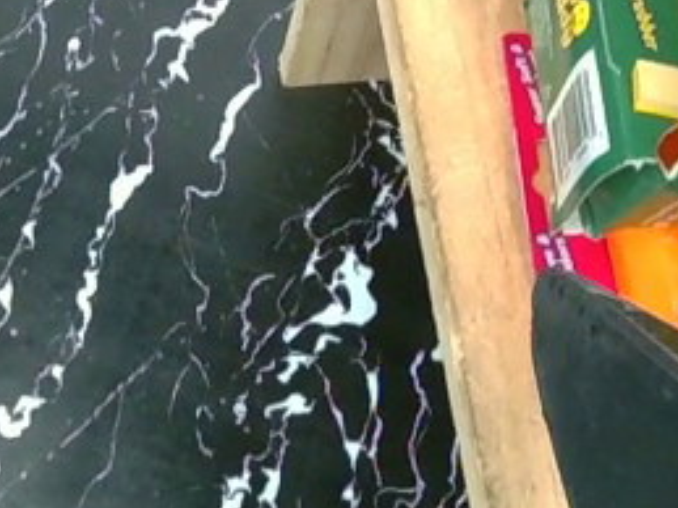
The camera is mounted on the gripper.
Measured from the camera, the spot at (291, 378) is 19.8 in away.
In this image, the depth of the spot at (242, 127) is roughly 21.0 in.
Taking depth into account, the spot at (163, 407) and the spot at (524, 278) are 9.4 in apart.
